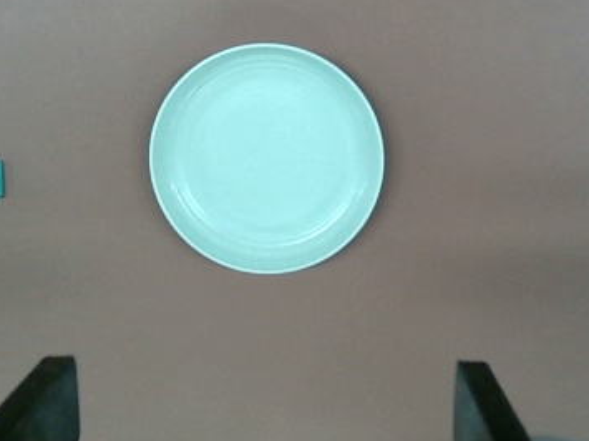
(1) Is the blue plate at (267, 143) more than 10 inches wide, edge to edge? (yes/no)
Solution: No.
